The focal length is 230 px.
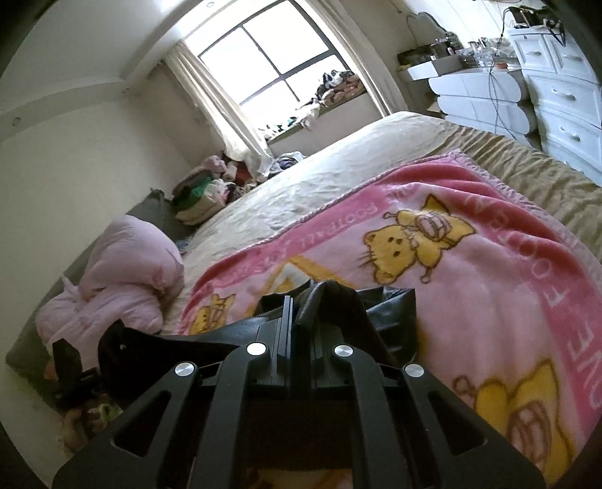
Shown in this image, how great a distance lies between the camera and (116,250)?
0.74 meters

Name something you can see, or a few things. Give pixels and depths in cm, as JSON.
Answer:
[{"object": "blanket", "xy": [489, 271], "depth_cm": 23.9}, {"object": "black garment", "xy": [391, 312], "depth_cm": 26.9}]

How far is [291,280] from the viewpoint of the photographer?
538 millimetres

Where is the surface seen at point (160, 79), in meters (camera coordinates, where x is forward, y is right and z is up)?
(2.108, -1.917, 2.312)

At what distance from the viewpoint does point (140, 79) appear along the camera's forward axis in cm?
202.6

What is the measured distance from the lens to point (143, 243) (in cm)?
84.5

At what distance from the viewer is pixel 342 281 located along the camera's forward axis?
43.2 cm

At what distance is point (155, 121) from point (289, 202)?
115.53 inches

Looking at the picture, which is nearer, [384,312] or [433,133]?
[384,312]

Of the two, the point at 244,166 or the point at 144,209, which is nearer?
the point at 144,209

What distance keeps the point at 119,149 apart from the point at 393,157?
2.83m

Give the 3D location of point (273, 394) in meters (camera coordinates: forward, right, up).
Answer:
(0.066, -0.009, -0.049)

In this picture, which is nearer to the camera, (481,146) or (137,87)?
(481,146)

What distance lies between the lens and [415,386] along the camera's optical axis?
58 mm

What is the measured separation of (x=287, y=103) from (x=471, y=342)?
10.989ft

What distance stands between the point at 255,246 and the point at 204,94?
96.63 inches

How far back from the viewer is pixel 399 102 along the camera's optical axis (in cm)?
203.8

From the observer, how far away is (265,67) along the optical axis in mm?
2508
